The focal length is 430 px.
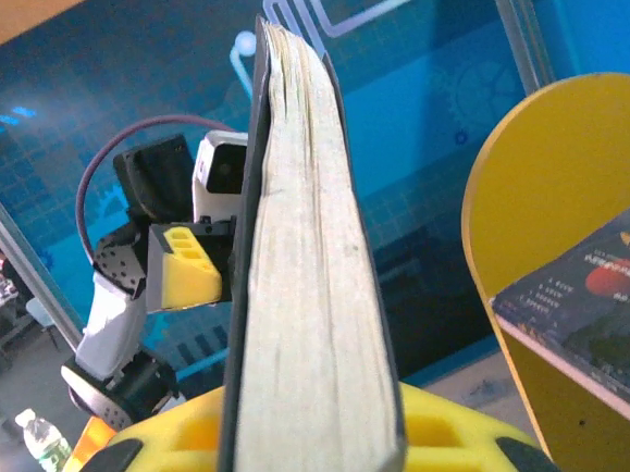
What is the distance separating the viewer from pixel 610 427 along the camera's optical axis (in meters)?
0.368

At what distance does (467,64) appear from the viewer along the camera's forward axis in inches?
31.09

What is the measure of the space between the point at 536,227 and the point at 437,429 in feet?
0.936

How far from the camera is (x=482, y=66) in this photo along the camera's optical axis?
31.24 inches

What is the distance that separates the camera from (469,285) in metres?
0.902

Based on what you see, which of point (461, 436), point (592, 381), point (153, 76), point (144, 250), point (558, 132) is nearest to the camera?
point (461, 436)

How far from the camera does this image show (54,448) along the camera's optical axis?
39.73 inches

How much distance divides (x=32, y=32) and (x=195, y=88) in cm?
28.2

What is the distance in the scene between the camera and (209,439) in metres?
0.072

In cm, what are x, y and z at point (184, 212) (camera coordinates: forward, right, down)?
(37.8, -11.6, -2.1)

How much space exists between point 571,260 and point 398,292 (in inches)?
23.35

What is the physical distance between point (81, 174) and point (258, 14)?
1.414ft

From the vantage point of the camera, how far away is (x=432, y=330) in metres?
0.922

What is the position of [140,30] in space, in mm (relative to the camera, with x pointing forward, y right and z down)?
(723, -301, -354)

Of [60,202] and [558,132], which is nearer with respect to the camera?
[558,132]

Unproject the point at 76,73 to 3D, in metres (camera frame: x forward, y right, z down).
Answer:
(0.729, -0.416, -0.284)

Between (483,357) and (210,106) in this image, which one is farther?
(483,357)

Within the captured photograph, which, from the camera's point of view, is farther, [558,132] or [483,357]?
[483,357]

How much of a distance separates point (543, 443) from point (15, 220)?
0.885m

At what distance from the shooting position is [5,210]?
2.544 feet

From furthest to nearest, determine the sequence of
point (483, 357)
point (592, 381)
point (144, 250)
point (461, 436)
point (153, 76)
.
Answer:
1. point (483, 357)
2. point (153, 76)
3. point (144, 250)
4. point (592, 381)
5. point (461, 436)

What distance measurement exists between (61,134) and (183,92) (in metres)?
0.231

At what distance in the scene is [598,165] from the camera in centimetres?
31.2
